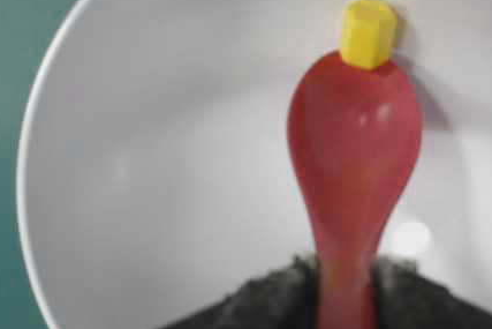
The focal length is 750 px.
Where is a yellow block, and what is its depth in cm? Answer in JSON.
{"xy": [369, 19], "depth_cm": 19.3}
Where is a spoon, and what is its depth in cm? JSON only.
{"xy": [358, 121], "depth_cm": 19.1}
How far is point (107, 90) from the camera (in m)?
0.207
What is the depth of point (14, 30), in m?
0.257
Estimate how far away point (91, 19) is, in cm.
19.2
